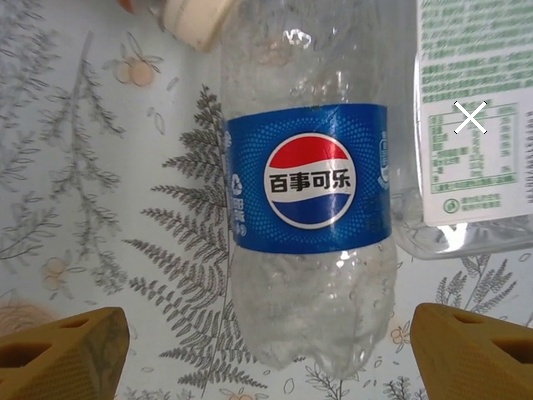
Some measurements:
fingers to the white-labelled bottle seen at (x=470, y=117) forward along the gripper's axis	35 millimeters
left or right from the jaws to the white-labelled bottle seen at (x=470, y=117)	right
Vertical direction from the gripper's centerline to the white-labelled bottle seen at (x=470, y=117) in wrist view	up
